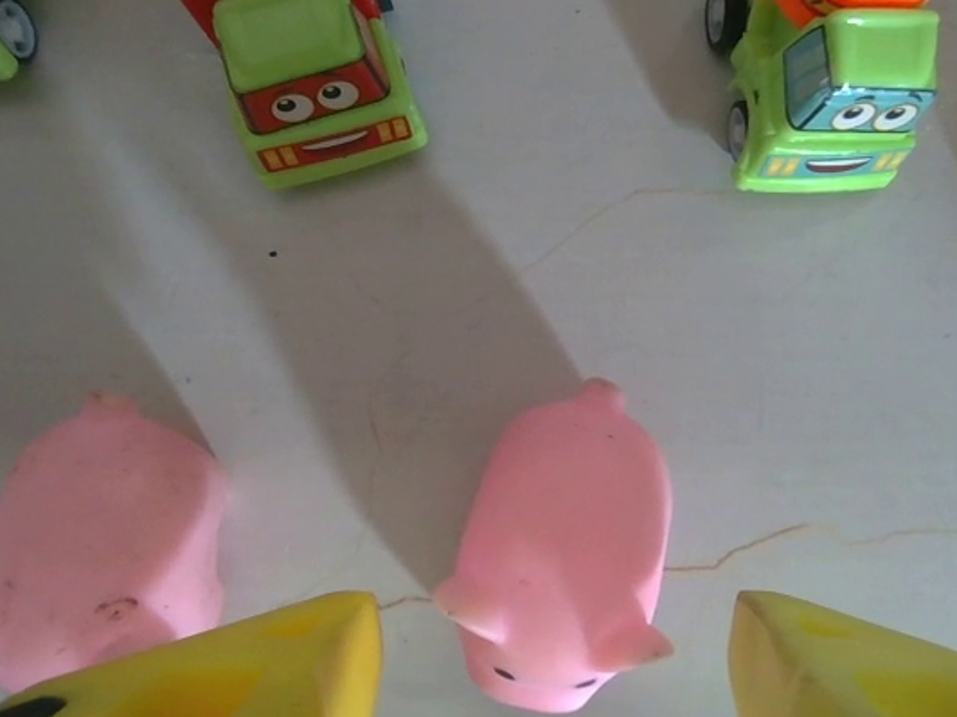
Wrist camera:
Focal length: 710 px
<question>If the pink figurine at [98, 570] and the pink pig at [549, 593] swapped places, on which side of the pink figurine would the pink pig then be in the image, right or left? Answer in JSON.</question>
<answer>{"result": "left"}</answer>
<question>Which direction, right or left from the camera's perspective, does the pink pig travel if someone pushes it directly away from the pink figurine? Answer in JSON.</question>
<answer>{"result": "right"}</answer>
